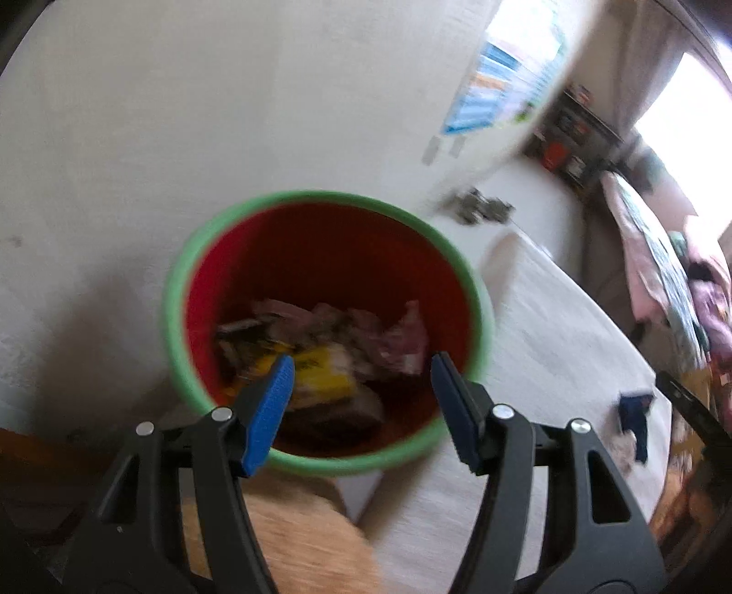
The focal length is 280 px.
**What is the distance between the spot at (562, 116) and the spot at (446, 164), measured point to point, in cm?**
206.1 cm

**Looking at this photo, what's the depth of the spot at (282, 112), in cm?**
26.3 cm

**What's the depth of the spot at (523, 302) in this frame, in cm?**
28.0 cm

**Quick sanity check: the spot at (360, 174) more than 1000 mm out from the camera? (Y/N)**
N

